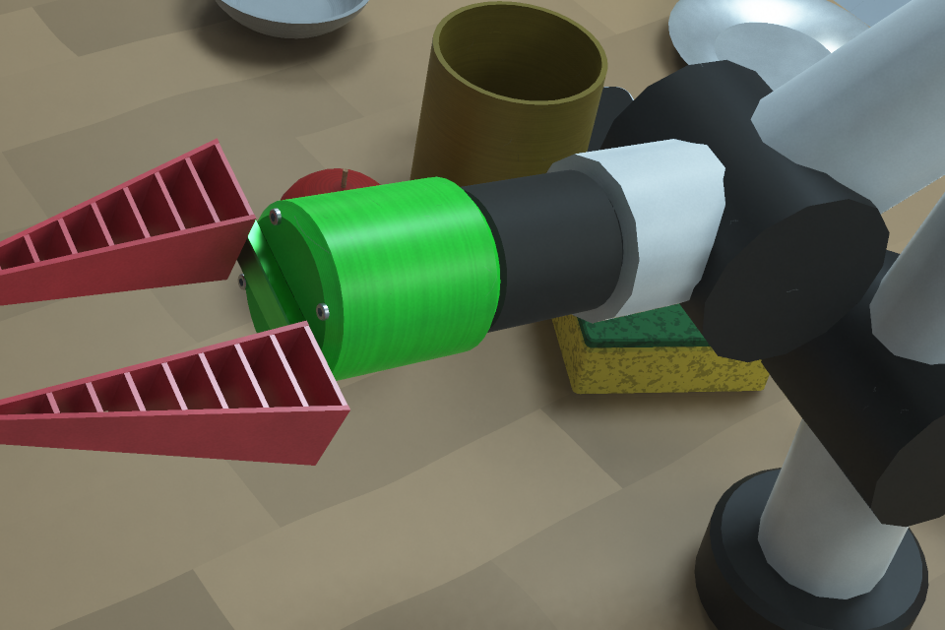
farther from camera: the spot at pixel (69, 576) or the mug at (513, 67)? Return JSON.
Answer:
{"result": "mug at (513, 67)"}
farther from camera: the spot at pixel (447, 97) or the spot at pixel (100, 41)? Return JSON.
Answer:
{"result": "spot at pixel (100, 41)"}
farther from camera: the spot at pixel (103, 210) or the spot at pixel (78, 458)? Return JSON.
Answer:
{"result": "spot at pixel (78, 458)"}
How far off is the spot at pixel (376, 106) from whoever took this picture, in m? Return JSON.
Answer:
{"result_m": 0.957}
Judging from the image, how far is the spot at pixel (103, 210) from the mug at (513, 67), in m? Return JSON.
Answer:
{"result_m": 0.438}
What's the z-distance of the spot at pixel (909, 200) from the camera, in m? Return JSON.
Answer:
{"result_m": 0.969}
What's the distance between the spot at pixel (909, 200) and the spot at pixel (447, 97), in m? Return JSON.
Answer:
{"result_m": 0.308}
